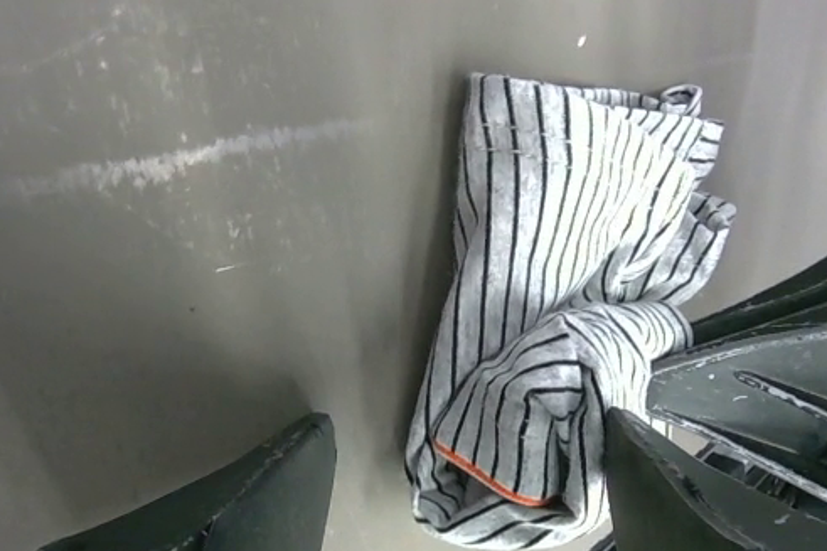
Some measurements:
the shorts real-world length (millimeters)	126
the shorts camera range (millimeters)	163
